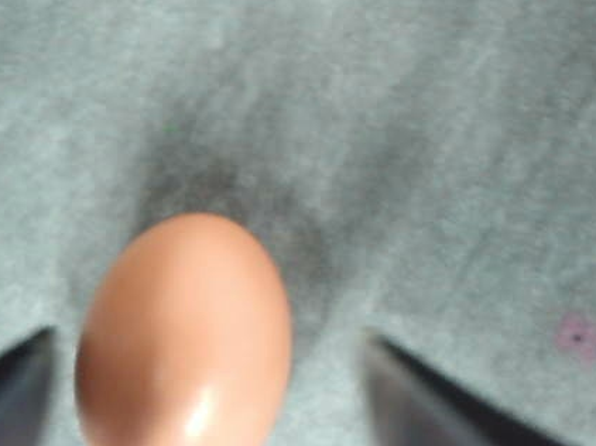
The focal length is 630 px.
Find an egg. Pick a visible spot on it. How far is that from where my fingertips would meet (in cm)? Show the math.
Where the fingertips would meet: at (224, 372), depth ≈ 12.3 cm
Egg: at (184, 354), depth ≈ 11.5 cm
Ahead = object depth − fingertip depth = 11.5 − 12.3 = -0.8 cm
Right of the fingertips ≈ -0.7 cm
Down from the fingertips ≈ -0.5 cm
Total distance = √(ahead² + right² + down²) = √((-0.8)² + (-0.7)² + (-0.5)²) = 1.2 cm
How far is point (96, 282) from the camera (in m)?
0.15
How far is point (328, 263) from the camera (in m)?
0.15
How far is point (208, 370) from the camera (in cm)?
11.6
